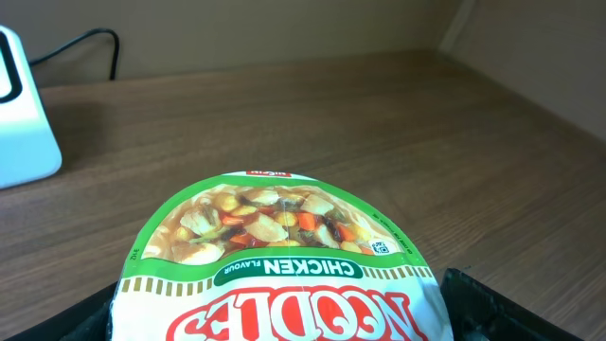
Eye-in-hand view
At what distance from the camera does point column 302, row 16 appear in metres?
0.474 m
Which lies at a shorter distance from the camera: point column 226, row 129 or point column 569, row 321?
point column 569, row 321
What's the range from the camera to point column 600, row 199 in metres?
0.391 m
Give the depth of point column 300, row 39 relative to the camera. [metres]
0.499 m
Pick the farther one: point column 514, row 300 or point column 552, row 30.
point column 552, row 30
